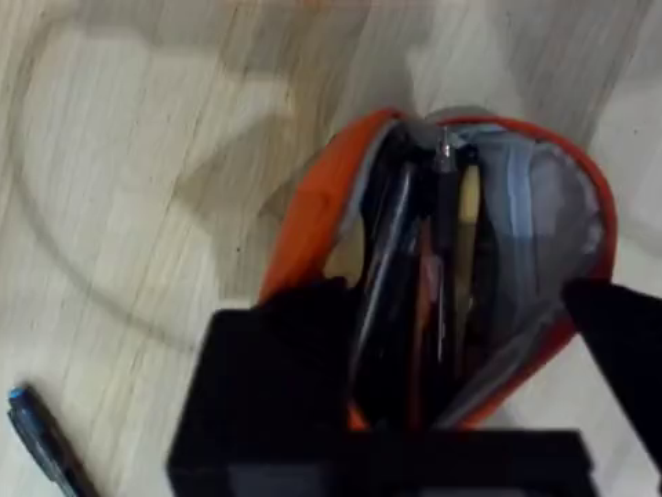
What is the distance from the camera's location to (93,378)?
27.2 cm

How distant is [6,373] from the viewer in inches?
10.49

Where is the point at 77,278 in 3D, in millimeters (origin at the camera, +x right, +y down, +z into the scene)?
(-129, 15, 259)

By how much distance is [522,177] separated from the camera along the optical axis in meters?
0.218

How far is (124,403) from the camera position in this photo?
0.909 feet

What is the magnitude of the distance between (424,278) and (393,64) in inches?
4.24

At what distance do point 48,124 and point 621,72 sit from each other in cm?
29.0

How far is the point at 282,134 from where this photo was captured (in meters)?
0.253

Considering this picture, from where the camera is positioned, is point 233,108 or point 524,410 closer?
point 233,108

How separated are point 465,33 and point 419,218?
0.326 feet

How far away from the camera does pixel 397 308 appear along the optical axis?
9.19 inches

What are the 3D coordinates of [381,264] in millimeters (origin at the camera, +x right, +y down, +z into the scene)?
(23, 7, 232)

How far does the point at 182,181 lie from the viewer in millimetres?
253

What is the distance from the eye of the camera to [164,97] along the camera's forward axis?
0.798ft

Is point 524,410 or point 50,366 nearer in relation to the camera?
point 50,366

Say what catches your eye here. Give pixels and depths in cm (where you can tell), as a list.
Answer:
- black pen [382,278]: 23.2 cm
- bag [322,222]

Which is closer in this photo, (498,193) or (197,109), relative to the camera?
(498,193)

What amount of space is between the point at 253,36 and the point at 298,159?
2.40 inches
